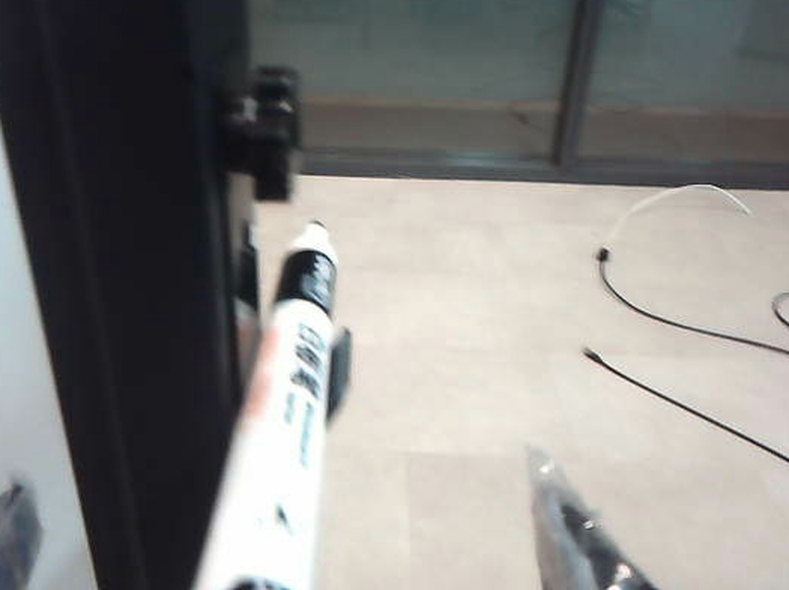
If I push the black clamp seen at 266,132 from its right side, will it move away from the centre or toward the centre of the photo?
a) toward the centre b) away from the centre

b) away from the centre

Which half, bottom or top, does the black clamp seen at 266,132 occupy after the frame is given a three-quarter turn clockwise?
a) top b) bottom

b) bottom

